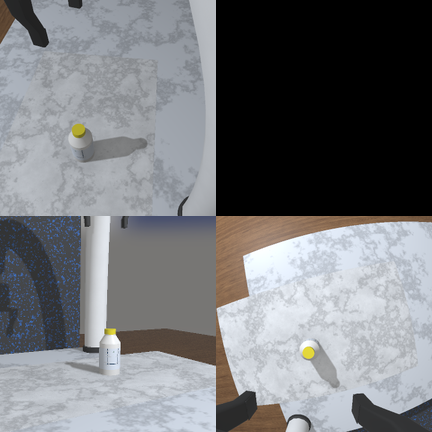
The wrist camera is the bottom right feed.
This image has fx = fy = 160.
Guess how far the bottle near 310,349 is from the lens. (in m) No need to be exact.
That's 0.38 metres.
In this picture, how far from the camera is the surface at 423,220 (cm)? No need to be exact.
113 centimetres, roughly.
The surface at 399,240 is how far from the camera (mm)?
The surface at 399,240 sits about 511 millimetres away.
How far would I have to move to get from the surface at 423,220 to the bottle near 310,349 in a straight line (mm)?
Somewhere around 1717 millimetres.
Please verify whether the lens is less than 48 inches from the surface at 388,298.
Yep
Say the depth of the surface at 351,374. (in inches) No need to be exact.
Somewhere near 20 inches.
